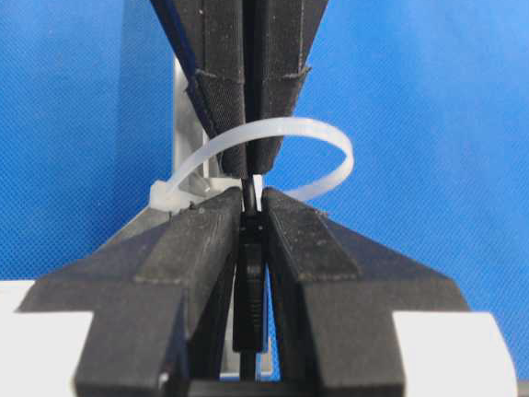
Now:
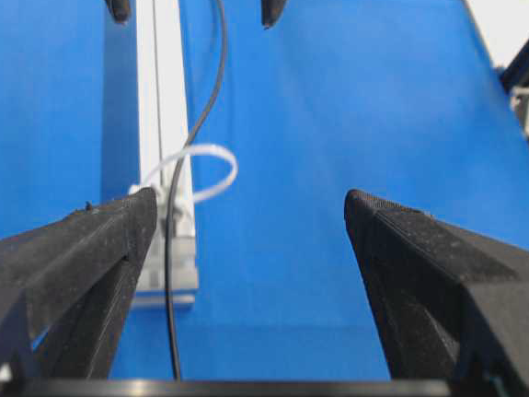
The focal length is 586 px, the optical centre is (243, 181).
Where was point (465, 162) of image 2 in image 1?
out of view
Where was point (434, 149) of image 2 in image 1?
out of view
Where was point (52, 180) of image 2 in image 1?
[36, 157]
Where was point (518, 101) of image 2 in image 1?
out of view
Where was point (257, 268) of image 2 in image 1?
hidden
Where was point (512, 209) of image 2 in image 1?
out of view
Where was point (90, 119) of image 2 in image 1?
[100, 53]
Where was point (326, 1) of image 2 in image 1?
out of view
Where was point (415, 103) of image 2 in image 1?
out of view
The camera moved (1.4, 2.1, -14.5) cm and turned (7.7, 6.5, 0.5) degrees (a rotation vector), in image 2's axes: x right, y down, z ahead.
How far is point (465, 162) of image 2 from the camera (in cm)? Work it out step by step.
In image 1: out of view, so can't triangulate
Estimated depth ~ 42.0 cm
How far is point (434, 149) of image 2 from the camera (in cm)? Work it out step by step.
In image 1: out of view, so can't triangulate
Estimated depth ~ 42.1 cm
